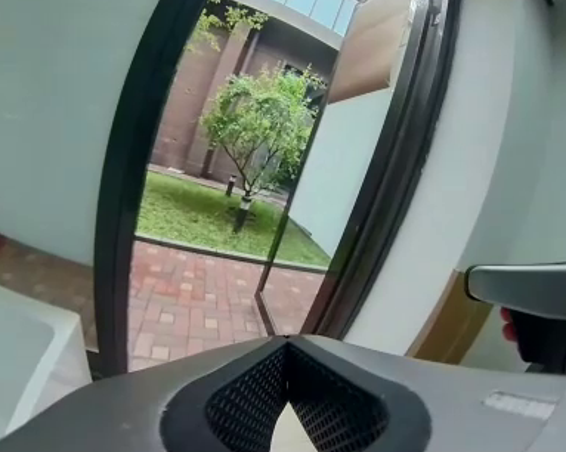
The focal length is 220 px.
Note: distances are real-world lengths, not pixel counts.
How long would a straight line from the point at (138,365) to the point at (436,73) be?
Answer: 184.5 cm.
Is the point at (138,365) nearer than 40 cm to the camera or not? Yes or no?
Answer: No.
Depth reading at the point at (110,294)?
Answer: 53.8 cm.
